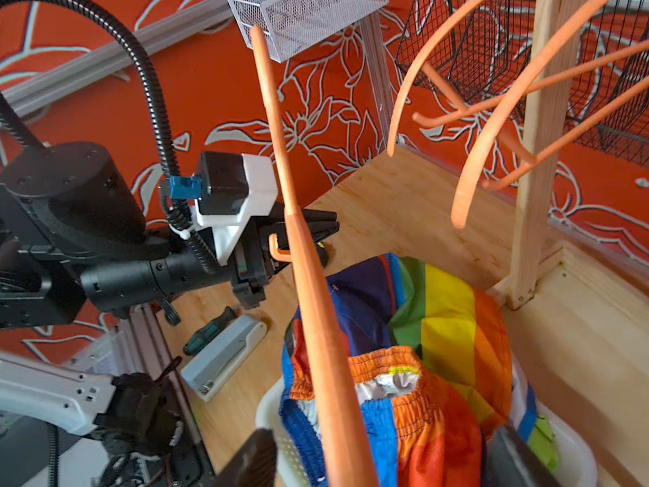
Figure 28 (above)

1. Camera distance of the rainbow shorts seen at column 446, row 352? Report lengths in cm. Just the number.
41.3
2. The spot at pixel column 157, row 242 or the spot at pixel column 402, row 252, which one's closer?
spot at pixel column 157, row 242
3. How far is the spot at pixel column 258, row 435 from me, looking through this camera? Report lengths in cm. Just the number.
8.5
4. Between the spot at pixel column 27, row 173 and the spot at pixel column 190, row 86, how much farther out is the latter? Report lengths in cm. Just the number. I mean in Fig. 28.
44.2
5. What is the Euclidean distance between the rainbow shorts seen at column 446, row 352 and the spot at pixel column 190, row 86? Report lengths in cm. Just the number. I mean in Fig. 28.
64.1
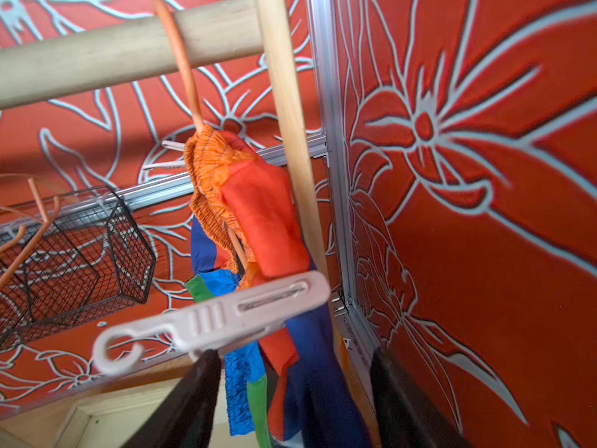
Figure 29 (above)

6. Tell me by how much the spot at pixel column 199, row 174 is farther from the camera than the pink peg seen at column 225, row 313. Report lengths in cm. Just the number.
7.8
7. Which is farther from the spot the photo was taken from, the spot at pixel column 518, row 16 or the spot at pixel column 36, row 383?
spot at pixel column 36, row 383
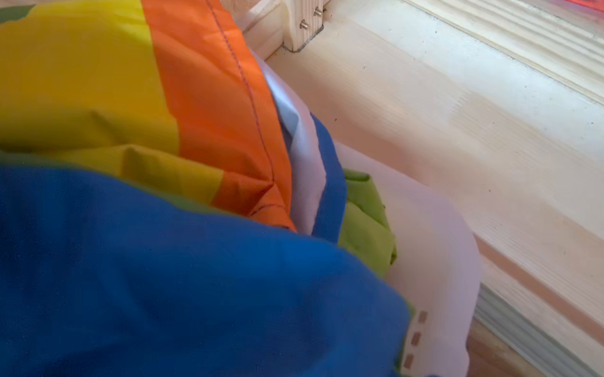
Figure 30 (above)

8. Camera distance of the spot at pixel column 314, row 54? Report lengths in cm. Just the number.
34.5
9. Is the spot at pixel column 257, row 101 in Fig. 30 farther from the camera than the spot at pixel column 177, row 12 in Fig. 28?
Nope.
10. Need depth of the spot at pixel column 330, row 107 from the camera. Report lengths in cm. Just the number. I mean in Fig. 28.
89.7
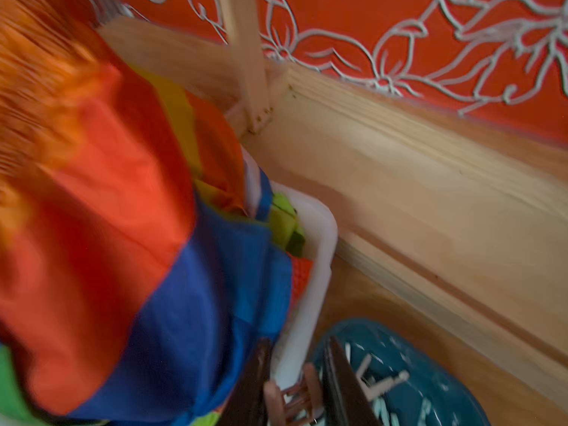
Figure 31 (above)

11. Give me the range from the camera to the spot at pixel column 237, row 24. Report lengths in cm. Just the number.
31.5
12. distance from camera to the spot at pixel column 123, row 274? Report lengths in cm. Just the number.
14.7
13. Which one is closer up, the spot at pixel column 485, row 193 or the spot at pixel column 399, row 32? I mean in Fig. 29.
spot at pixel column 485, row 193
